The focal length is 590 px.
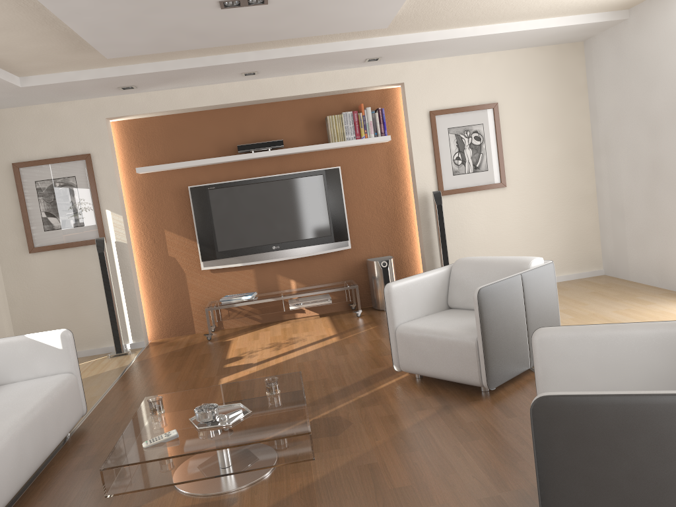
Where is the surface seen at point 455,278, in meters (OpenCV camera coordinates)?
(0.84, 0.18, 4.20)

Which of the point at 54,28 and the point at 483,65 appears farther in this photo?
the point at 483,65

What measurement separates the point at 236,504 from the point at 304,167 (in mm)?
4152

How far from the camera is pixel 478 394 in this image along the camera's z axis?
3.51 meters

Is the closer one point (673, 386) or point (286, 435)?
point (673, 386)

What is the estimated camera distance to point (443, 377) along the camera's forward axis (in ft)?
11.9

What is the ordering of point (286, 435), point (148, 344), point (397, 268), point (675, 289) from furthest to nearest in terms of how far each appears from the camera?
point (397, 268) > point (148, 344) > point (675, 289) > point (286, 435)

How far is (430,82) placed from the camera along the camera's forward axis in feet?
19.8

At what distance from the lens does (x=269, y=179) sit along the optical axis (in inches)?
241

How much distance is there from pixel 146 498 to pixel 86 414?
1587mm

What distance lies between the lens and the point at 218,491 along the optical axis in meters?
2.73

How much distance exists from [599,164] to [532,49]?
141 cm

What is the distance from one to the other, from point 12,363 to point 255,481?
2024 millimetres

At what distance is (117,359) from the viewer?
18.4ft

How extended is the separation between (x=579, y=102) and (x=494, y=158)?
110 cm

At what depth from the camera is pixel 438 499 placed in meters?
2.43

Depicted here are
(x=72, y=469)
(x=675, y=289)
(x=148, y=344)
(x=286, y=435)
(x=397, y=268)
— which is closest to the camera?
(x=286, y=435)

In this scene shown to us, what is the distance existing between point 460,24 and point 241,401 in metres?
3.78

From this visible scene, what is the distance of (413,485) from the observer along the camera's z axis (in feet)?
8.42

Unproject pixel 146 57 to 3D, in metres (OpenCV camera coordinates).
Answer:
(-1.56, -1.60, 4.77)

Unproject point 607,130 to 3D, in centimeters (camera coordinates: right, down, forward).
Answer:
(276, -126, 600)

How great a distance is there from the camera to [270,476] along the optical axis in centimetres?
283

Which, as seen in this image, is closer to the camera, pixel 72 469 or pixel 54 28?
pixel 72 469
